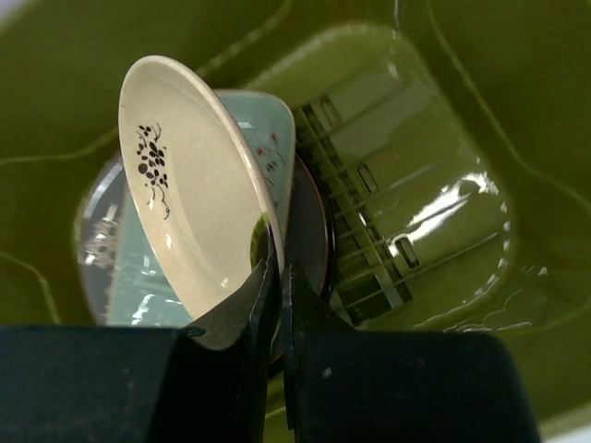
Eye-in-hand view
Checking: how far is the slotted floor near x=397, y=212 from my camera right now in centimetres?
27.0 centimetres.

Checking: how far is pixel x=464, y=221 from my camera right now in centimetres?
25.8 centimetres.

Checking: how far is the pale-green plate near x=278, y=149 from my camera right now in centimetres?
22.0 centimetres.

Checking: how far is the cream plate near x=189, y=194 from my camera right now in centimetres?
20.2 centimetres.

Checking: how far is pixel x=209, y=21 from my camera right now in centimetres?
24.7 centimetres.

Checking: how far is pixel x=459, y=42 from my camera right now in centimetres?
21.4 centimetres.

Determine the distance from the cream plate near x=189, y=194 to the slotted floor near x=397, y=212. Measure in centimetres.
15.2 centimetres.

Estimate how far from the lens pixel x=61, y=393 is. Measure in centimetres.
3.1 centimetres.

